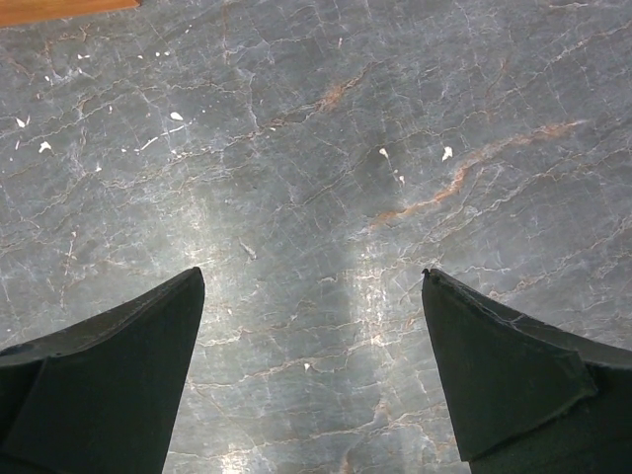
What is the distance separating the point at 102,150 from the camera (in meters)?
0.30

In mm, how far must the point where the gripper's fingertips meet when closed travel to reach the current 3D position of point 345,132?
172

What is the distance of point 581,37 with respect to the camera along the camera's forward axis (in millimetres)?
270

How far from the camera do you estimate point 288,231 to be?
0.31m

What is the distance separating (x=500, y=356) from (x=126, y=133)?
305 mm

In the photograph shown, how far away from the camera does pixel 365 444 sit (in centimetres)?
33.8

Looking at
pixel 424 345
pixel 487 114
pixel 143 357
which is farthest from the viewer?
pixel 424 345

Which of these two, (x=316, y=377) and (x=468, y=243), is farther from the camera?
(x=316, y=377)

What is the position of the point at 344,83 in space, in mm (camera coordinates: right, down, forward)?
(21, -114, 284)

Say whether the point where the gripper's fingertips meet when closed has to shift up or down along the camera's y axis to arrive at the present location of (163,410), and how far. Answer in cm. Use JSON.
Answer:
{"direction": "down", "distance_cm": 3.3}

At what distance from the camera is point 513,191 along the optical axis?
29.2 centimetres

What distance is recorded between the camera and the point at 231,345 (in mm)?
327

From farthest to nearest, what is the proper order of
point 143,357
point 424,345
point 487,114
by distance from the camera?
point 424,345 > point 487,114 > point 143,357

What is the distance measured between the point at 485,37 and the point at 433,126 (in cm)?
7.1

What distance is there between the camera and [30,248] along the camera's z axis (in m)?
0.32

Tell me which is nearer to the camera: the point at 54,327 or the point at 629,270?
the point at 629,270

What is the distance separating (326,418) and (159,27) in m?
0.34

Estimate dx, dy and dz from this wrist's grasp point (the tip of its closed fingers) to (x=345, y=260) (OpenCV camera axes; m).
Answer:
(0.025, 0.001, 0.159)

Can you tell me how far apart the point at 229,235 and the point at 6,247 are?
19.3 centimetres

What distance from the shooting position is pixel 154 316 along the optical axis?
0.10 meters

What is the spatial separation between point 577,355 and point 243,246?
266 mm

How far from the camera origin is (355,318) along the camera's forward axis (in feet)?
1.04

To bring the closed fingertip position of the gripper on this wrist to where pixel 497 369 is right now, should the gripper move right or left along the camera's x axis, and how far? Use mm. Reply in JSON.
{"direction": "right", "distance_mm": 44}

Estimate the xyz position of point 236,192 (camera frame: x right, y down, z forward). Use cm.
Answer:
(-6.2, -3.6, 30.3)

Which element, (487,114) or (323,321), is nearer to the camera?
(487,114)

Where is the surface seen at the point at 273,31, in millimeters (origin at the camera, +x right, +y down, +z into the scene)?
(-31, -151, 280)

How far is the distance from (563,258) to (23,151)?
17.21 inches
